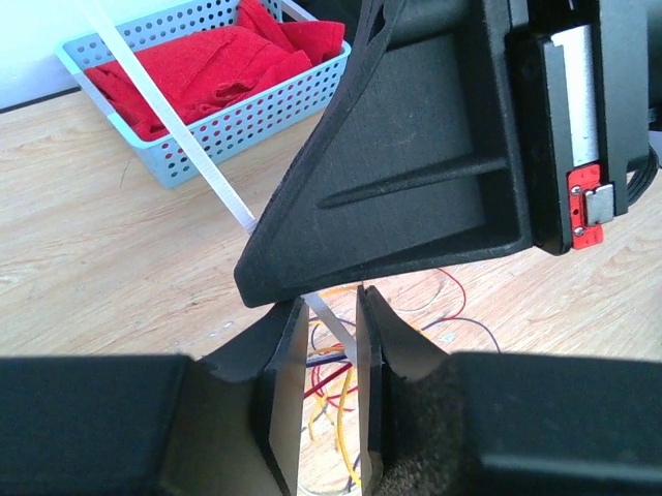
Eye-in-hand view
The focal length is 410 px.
Query: Tell me how far into the scene pixel (642, 96) sits, measured from the camera. Answer in millimeters. Roughly is fine. Answer in a sentence.
Result: I'd estimate 88 mm.
Query: Determine whether pixel (377, 332) or pixel (144, 193) is closer to the camera. Answer in a sentence.
Result: Pixel (377, 332) is closer.
Query: closer one? pixel (568, 39) / pixel (42, 52)
Tell me briefly.
Result: Pixel (568, 39), by the look of it.
Query: Under 52 mm from the camera, pixel (461, 477)? (Y/N)
Result: Y
Query: Length of the straight line joining pixel (456, 271) and pixel (461, 477) in millimeters? Roughly is fine. Tell me briefly.
Result: Best guess: 435 mm.
Query: Estimate, in the real 3D scene, the distance from pixel (568, 39) to pixel (42, 52). Answer in millimeters. Roughly is fine. Answer in a sentence.
Result: That's roughly 638 mm.
Query: What's the distance to pixel (456, 271) from the camera position in millimeters? Roughly is fine. Tell me briefly.
Result: Approximately 454 mm.
Query: Distance from pixel (144, 193) to pixel (642, 96) in millimeters? Roughly is fine. Tell me briefly.
Result: Approximately 473 mm.
